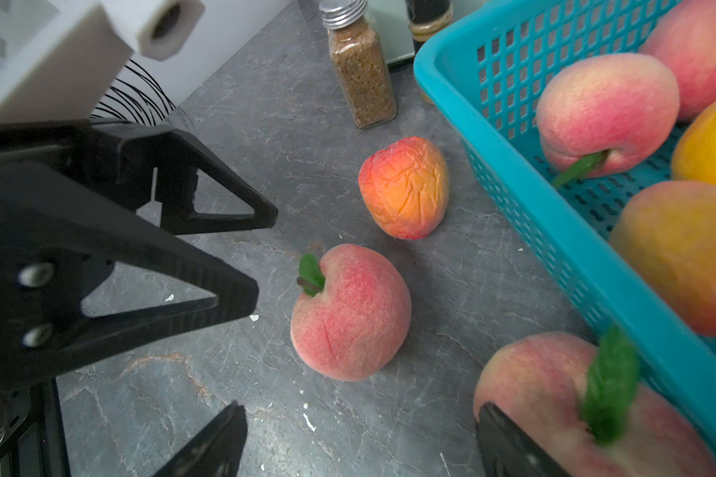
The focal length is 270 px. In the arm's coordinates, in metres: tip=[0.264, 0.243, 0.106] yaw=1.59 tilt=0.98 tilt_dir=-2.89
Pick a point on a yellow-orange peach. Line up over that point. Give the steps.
Yellow-orange peach: at (403, 175)
Where the gripper would land: (413, 385)
Gap right in the picture ≈ 0.012 m (measured parallel to the ground, though from here the point appears left of the landing spot)
Gap up in the picture ≈ 0.119 m
Picture right, in the arm's axes = (cos(yaw), sin(yaw)) = (cos(1.59), sin(1.59)) = (-0.019, 1.000)
Picture up, in the arm's axes = (-sin(yaw), cos(yaw)) = (-1.000, -0.019)
Move = gap right × picture right + gap up × picture up = 0.012 × (-0.019, 1.000) + 0.119 × (-1.000, -0.019) = (-0.119, 0.010) m
New position = tip + move = (0.264, 0.243) + (-0.119, 0.010) = (0.145, 0.253) m
Length of the move = √((-0.119)² + 0.010²) = 0.119 m
Already lined up (within 0.02 m)? 0.119 ≥ 0.02, so no
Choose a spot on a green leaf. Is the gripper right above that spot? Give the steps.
Green leaf: at (614, 371)
Where the gripper would land: (413, 385)
Gap right in the picture ≈ 0.085 m
Gap up in the picture ≈ 0.005 m
Picture right, in the arm's axes = (cos(yaw), sin(yaw)) = (cos(1.59), sin(1.59)) = (-0.019, 1.000)
Picture up, in the arm's axes = (-sin(yaw), cos(yaw)) = (-1.000, -0.019)
Move = gap right × picture right + gap up × picture up = 0.085 × (-0.019, 1.000) + 0.005 × (-1.000, -0.019) = (-0.007, 0.085) m
New position = tip + move = (0.264, 0.243) + (-0.007, 0.085) = (0.257, 0.328) m
Length of the move = √((-0.007)² + 0.085²) = 0.085 m
Lined up (within 0.02 m)? 0.085 ≥ 0.02, so no
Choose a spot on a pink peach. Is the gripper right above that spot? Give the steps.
Pink peach: at (608, 105)
Where the gripper would land: (413, 385)
Gap right in the picture ≈ 0.133 m
Gap up in the picture ≈ 0.134 m
Picture right, in the arm's axes = (cos(yaw), sin(yaw)) = (cos(1.59), sin(1.59)) = (-0.019, 1.000)
Picture up, in the arm's axes = (-sin(yaw), cos(yaw)) = (-1.000, -0.019)
Move = gap right × picture right + gap up × picture up = 0.133 × (-0.019, 1.000) + 0.134 × (-1.000, -0.019) = (-0.137, 0.130) m
New position = tip + move = (0.264, 0.243) + (-0.137, 0.130) = (0.127, 0.373) m
Length of the move = √((-0.137)² + 0.130²) = 0.189 m
Lined up (within 0.02 m)? 0.189 ≥ 0.02, so no
